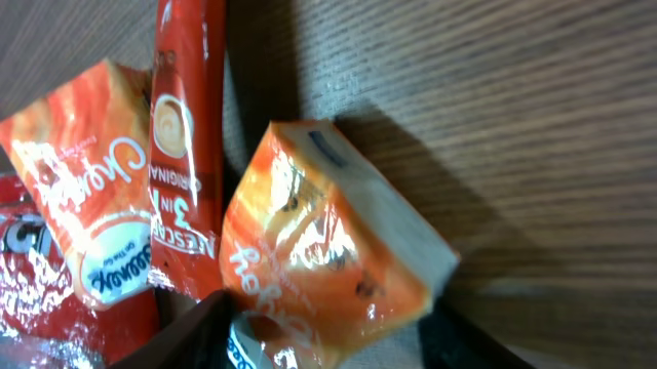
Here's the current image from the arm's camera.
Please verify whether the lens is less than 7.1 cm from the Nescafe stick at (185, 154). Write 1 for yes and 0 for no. 0
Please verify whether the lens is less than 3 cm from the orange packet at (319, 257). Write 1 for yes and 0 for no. 0
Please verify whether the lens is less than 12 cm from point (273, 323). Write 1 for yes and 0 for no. 1
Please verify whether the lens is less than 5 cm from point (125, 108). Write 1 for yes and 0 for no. 0
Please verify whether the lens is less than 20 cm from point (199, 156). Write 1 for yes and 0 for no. 1
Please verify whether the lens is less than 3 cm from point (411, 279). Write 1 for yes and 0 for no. 0
